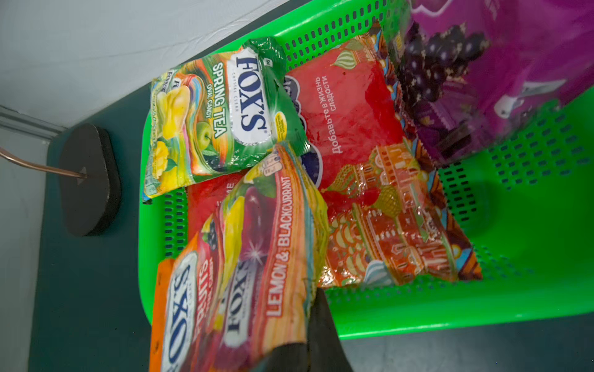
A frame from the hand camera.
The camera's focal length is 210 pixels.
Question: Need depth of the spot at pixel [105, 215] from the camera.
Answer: Somewhere near 0.363 m.

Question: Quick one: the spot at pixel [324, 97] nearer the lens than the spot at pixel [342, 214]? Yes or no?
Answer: no

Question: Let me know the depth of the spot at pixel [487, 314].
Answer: Estimated at 0.121 m.

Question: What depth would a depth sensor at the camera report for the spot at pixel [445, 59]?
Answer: It's about 0.143 m away.

